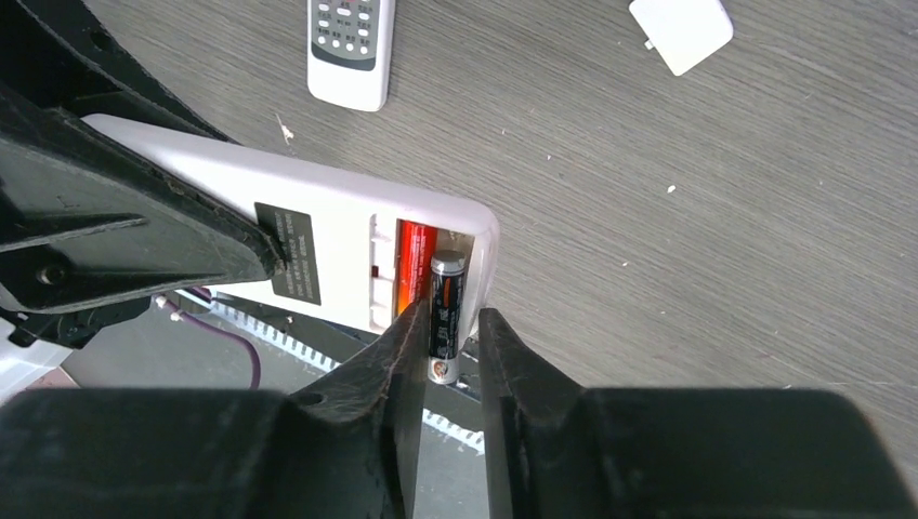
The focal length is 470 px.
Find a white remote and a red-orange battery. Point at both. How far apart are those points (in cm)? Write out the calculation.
White remote: at (349, 35), depth ~ 28.8 cm
Red-orange battery: at (419, 235), depth ~ 13.0 cm
Offset across the image ~ 14.5 cm
Depth offset = 28.8 - 13.0 = 15.8 cm
Straight-line distance = sqrt(offset across the image**2 + depth offset**2) = sqrt(14.5**2 + 15.8**2) = 21.4 cm
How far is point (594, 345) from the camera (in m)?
0.376
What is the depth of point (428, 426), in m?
0.476
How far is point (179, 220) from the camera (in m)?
0.129
